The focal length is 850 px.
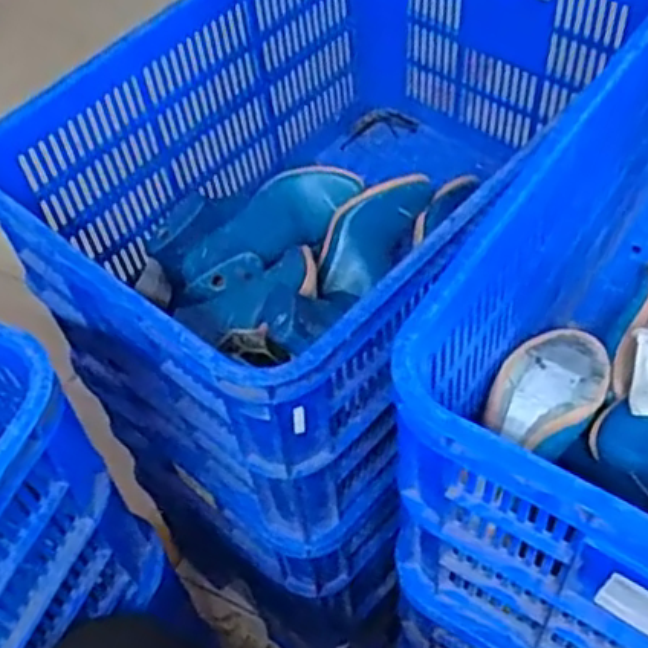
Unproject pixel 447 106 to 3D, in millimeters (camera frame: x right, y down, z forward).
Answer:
(172, -304, 1202)

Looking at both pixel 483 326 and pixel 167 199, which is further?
pixel 167 199

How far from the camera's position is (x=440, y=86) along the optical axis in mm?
1187

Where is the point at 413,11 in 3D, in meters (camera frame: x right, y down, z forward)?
(0.115, -0.403, 1.117)

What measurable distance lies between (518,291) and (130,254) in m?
0.513

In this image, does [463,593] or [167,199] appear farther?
[167,199]

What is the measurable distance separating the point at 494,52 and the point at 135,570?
0.766m

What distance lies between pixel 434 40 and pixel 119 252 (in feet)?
1.649

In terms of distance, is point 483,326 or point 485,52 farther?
point 485,52

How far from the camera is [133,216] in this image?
0.991 metres

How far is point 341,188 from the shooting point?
1.035m

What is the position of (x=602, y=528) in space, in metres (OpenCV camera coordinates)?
(0.158, 0.115, 0.475)

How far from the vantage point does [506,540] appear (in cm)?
58.1

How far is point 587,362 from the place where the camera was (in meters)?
0.736

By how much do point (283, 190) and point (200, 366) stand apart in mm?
446

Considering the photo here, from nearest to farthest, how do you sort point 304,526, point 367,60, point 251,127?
point 304,526 → point 251,127 → point 367,60

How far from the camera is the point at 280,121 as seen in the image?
1.120 m

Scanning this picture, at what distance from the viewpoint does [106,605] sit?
0.723 meters

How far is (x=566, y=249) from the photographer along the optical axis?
2.485ft

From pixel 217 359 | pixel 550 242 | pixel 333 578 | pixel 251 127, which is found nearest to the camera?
pixel 217 359

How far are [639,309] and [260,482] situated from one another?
0.395 metres

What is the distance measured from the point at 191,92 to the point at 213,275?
0.687 ft

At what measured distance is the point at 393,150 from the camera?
121.2cm
